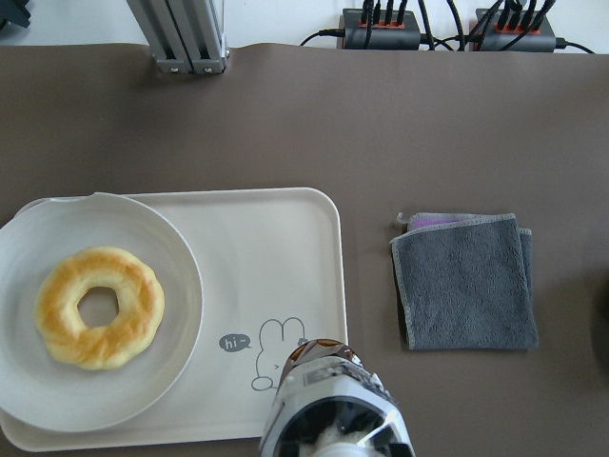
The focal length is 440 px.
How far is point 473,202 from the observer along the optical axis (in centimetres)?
44.0

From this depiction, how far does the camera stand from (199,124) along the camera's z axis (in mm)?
439

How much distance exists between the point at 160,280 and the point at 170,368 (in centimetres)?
8.0

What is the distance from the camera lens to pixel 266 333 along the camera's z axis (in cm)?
41.1

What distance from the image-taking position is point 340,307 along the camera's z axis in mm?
416

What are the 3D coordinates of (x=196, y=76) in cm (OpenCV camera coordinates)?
(-11.1, -15.2, 44.6)

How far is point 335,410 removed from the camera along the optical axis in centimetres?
18.9

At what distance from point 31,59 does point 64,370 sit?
1.006 ft

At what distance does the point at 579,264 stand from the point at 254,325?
0.325 metres

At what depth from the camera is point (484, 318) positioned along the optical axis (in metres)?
0.416

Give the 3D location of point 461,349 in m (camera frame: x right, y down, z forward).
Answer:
(0.148, 0.117, 0.418)

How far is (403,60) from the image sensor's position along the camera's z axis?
46.0cm

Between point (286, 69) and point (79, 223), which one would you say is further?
point (286, 69)

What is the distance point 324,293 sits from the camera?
1.373ft

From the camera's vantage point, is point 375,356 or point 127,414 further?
point 375,356

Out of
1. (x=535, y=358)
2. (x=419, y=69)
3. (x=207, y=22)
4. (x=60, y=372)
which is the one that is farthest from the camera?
(x=419, y=69)

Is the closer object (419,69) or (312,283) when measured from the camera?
(312,283)

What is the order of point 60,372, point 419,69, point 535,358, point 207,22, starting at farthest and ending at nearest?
point 419,69 → point 535,358 → point 60,372 → point 207,22

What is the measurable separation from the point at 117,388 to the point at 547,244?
1.410 feet

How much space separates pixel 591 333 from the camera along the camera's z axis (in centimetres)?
42.6

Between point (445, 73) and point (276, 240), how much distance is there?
24.8 centimetres

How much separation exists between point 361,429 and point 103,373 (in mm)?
296

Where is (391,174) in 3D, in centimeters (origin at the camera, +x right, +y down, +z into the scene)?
(8.6, -5.2, 44.1)
